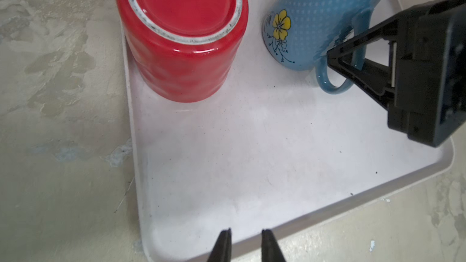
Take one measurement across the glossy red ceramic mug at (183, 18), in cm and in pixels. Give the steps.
Actual size ≈ 7.6 cm
Opposite edges: (125, 35), (247, 1)
Size in the image = sqrt((247 - 125)^2 + (35 - 1)^2) = 127 px
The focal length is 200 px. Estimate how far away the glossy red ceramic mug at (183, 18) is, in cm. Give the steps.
Depth = focal length * actual size / size in the image = 200 * 7.6 / 127 = 12.0 cm
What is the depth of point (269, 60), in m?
0.216
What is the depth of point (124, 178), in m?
0.164
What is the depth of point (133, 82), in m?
0.175
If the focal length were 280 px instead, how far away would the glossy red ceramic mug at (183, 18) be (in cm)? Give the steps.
Depth = focal length * actual size / size in the image = 280 * 7.6 / 127 = 16.8 cm
